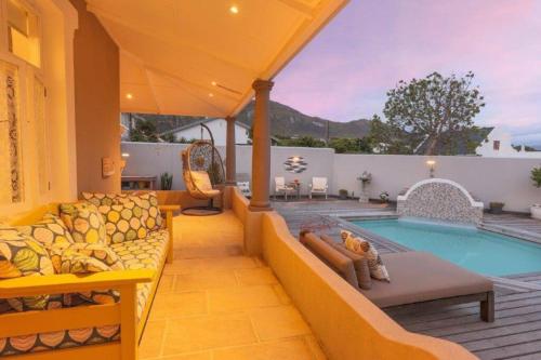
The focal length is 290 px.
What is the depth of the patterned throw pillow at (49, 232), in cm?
179.0
